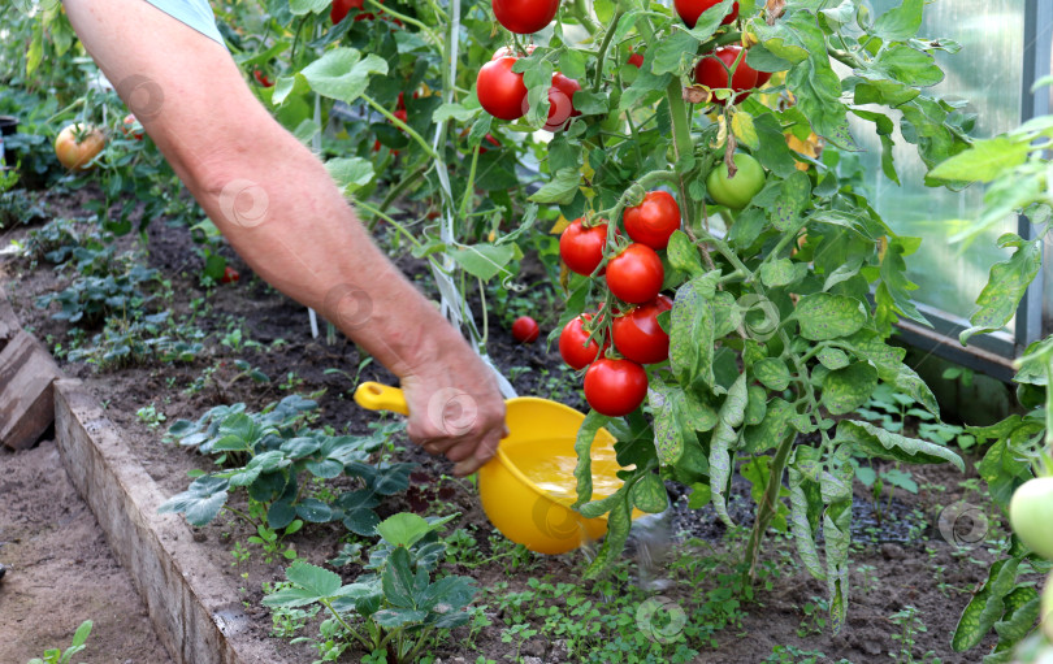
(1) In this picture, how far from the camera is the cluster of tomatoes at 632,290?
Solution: 47.6 inches
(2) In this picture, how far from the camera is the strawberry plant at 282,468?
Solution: 62.7 inches
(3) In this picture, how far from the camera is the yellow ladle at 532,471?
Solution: 62.5 inches
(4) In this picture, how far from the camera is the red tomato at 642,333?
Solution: 48.7 inches
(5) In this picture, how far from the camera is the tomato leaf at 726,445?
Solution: 46.3 inches
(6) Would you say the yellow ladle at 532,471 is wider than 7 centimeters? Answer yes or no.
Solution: yes
